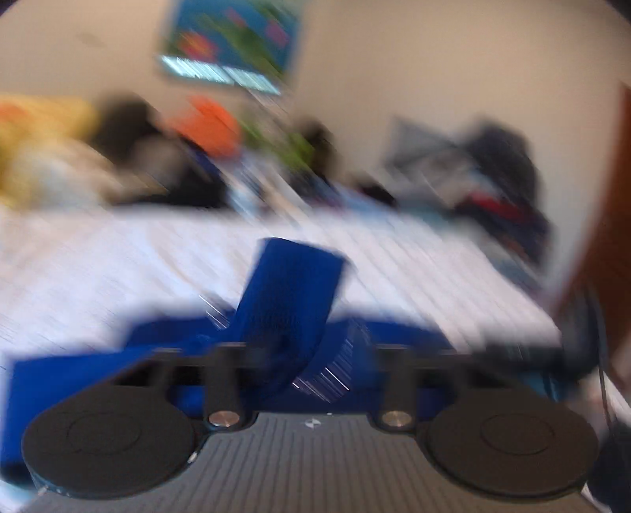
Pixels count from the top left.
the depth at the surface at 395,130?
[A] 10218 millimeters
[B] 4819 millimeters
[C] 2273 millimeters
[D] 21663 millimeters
[C] 2273 millimeters
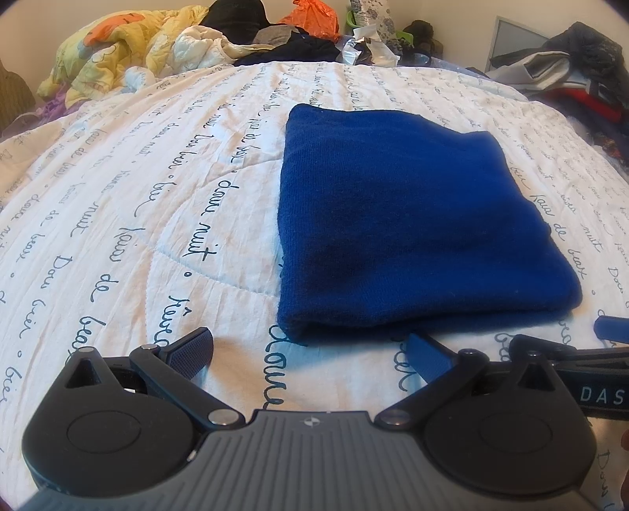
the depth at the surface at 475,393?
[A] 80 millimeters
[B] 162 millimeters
[A] 80 millimeters
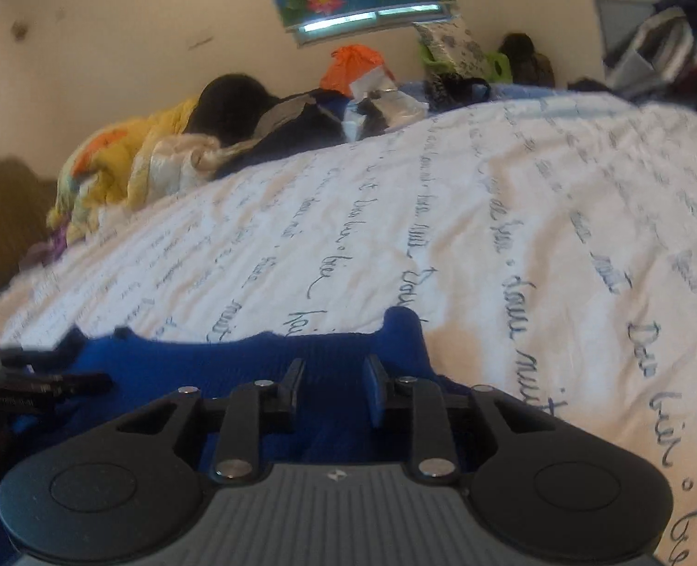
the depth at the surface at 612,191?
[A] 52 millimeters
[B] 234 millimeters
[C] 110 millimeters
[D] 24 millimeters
[B] 234 millimeters
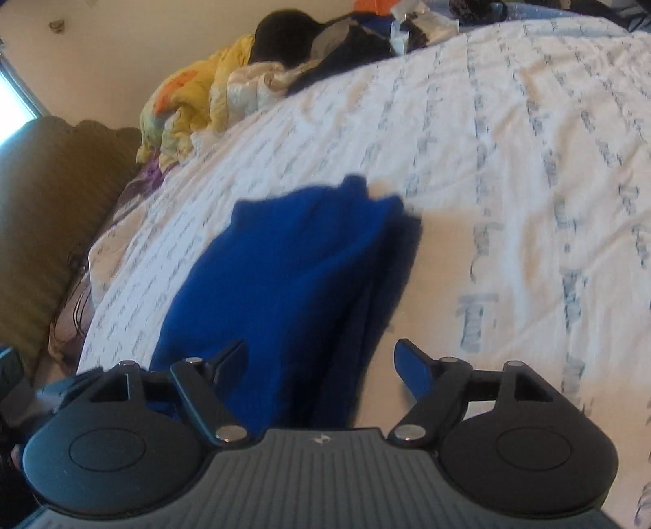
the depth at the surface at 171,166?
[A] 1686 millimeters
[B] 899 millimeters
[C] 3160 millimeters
[B] 899 millimeters
